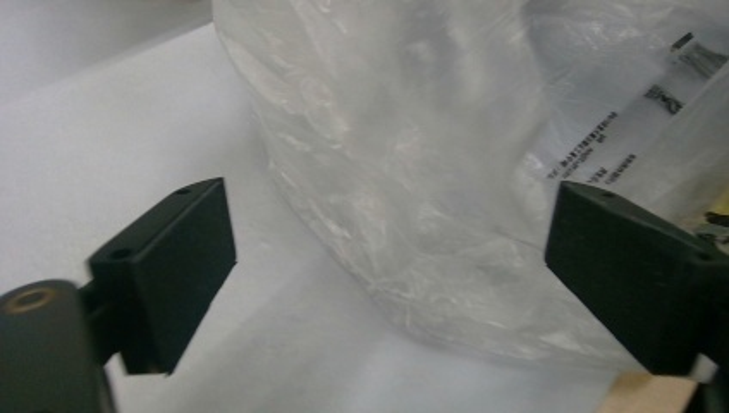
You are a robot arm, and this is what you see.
**Question:** Tell me the distance from the viewpoint to pixel x=628, y=307. Report lengths in cm.
**Answer:** 7.4 centimetres

**Question:** how far past pixel x=456, y=384 is pixel x=367, y=143, depth-wise
Report lengths in cm.
**Answer:** 3.5 centimetres

**Question:** Checking: how far is pixel x=368, y=336 from my camera right now? Report lengths in cm.
**Answer:** 13.3 centimetres

**Question:** Tell me whether pixel x=545, y=109 is closer to the camera than pixel x=234, y=155. (Y/N)
**Answer:** N

**Question:** Compute the depth of pixel x=19, y=253 in camera coordinates. Report lengths in cm.
**Answer:** 13.5 centimetres

**Question:** Find the real distance, not the image one, between pixel x=368, y=336 and pixel x=19, y=253. Report lengths in cm.
**Answer:** 13.1 centimetres

